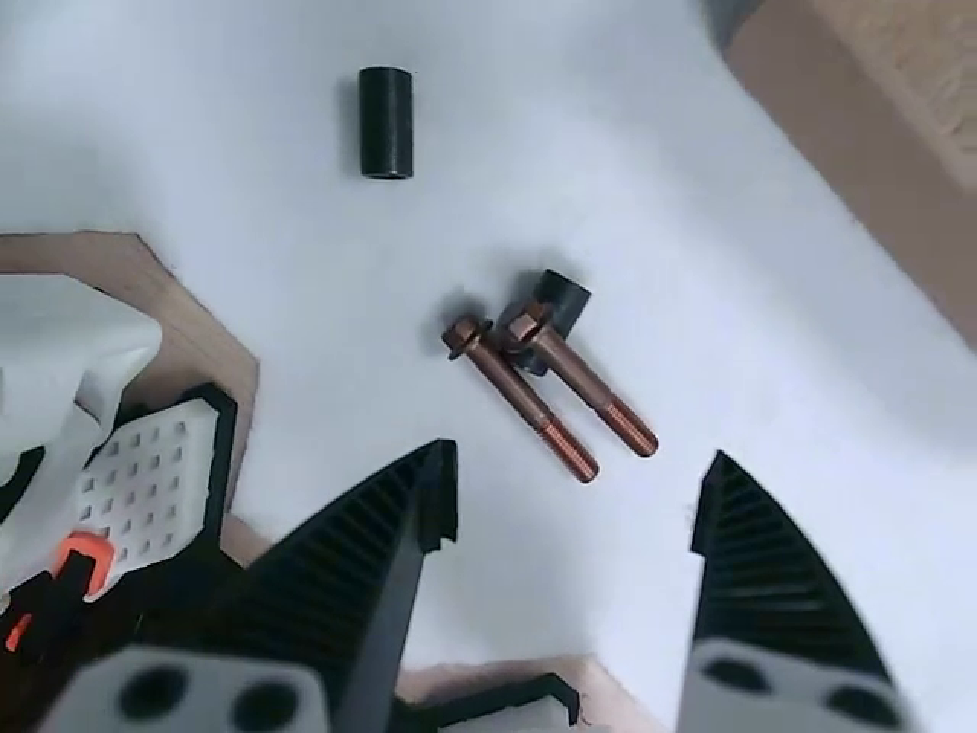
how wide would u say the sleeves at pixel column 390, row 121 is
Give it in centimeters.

approximately 1.7 centimeters

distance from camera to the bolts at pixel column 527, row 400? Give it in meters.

approximately 0.230 meters

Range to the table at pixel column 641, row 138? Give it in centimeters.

approximately 22.5 centimeters

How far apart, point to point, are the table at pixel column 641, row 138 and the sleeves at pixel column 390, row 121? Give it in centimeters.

approximately 8.1 centimeters

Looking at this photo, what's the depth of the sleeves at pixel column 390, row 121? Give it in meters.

approximately 0.218 meters

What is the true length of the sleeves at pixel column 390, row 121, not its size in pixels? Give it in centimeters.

approximately 3.4 centimeters

